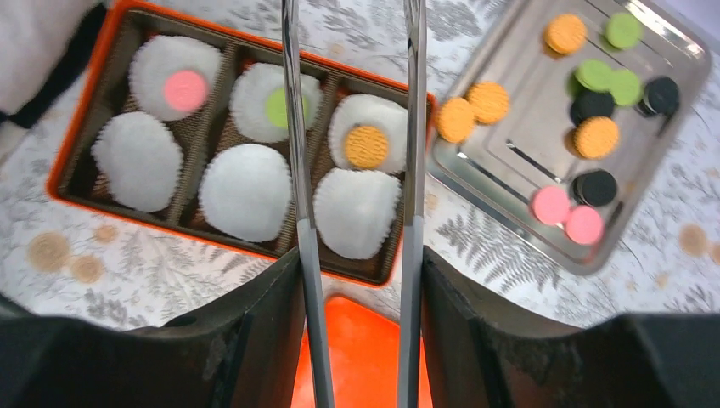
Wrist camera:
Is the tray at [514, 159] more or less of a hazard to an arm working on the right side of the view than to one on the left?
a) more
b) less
a
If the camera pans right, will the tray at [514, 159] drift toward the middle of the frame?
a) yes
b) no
a
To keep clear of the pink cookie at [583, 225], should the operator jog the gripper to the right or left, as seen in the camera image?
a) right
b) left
b
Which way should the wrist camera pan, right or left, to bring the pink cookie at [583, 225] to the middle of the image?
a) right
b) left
a
